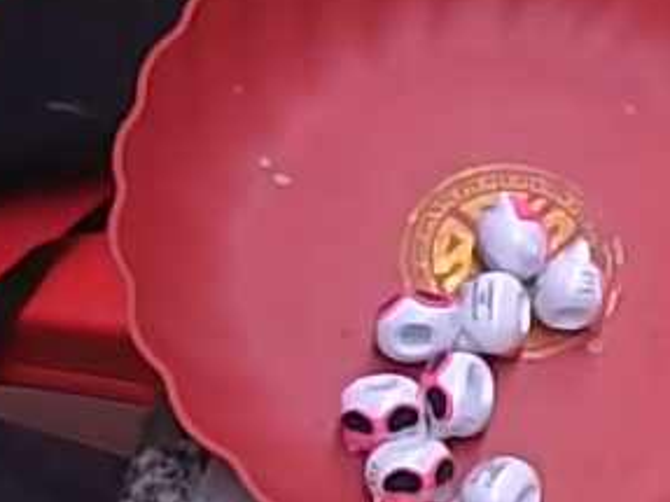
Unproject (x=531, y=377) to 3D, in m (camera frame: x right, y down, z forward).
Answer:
(0.062, 0.040, 0.420)

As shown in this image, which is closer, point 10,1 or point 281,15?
point 281,15

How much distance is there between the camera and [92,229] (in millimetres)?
717

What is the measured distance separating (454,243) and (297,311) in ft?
0.187

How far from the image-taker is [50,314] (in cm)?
72.0

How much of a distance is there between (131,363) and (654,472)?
15.60 inches

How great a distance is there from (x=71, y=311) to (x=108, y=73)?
0.469 feet

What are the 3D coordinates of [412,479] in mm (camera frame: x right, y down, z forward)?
(22, 66, 379)

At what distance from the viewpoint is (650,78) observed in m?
0.468

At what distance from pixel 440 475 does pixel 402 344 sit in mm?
45

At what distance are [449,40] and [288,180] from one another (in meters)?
0.079

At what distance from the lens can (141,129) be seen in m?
0.411

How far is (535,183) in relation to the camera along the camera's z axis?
451 mm

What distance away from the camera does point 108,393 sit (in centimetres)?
76.6

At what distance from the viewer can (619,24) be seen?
18.57 inches

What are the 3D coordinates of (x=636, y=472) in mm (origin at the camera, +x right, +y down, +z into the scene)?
(90, 67, 400)

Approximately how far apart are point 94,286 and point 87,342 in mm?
32

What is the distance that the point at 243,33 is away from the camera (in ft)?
1.459

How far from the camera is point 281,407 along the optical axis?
1.346ft
